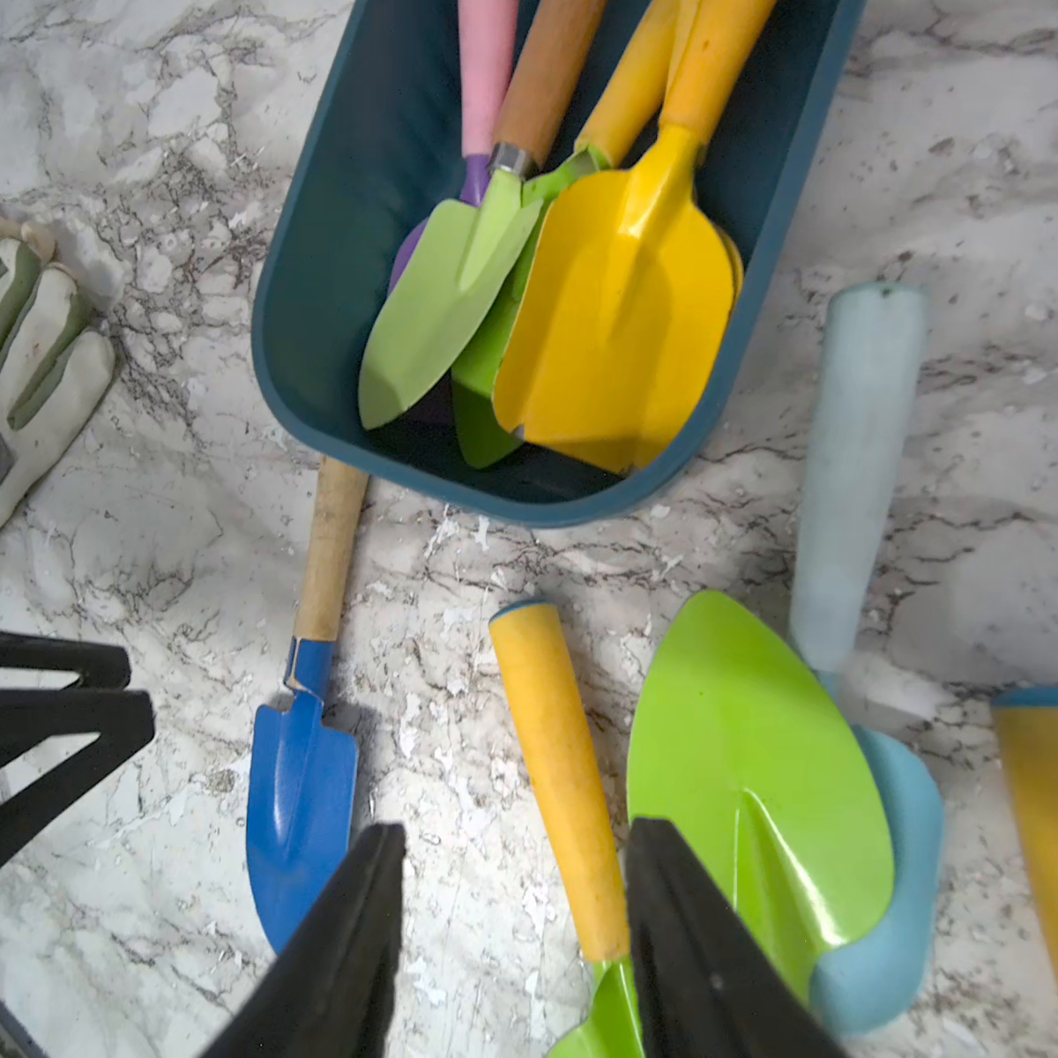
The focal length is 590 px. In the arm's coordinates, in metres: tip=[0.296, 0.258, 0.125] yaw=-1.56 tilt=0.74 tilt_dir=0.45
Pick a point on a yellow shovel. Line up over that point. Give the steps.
Yellow shovel: at (634, 273)
Where the gripper would land: (628, 750)
Error right in the image ≈ 0.013 m
Error up in the image ≈ 0.147 m
Image right, in the arm's axes = (cos(yaw), sin(yaw)) = (cos(-1.56), sin(-1.56)) = (0.011, -1.000)
Image up, in the arm's axes = (-sin(yaw), cos(yaw)) = (1.000, 0.011)
Move = error right · image right + error up · image up = 0.013 · (0.011, -1.000) + 0.147 · (1.000, 0.011) = (0.147, -0.011) m
Goal = tip + move = (0.296, 0.258) + (0.147, -0.011) = (0.443, 0.247) m
Distance to move = √(0.147² + (-0.011)²) = 0.147 m
Lined up already (within 0.02 m)? 0.147 ≥ 0.02, so no
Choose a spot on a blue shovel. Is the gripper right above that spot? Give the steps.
Blue shovel: at (299, 755)
Where the gripper would land: (628, 750)
Error right in the image ≈ -0.132 m
Error up in the image ≈ -0.010 m
Image right, in the arm's axes = (cos(yaw), sin(yaw)) = (cos(-1.56), sin(-1.56)) = (0.011, -1.000)
Image up, in the arm's axes = (-sin(yaw), cos(yaw)) = (1.000, 0.011)
Move = error right · image right + error up · image up = -0.132 · (0.011, -1.000) + (-0.010) · (1.000, 0.011) = (-0.011, 0.132) m
Goal = tip + move = (0.296, 0.258) + (-0.011, 0.132) = (0.285, 0.390) m
Distance to move = √((-0.011)² + 0.132²) = 0.132 m
Lined up (within 0.02 m)? 0.132 ≥ 0.02, so no
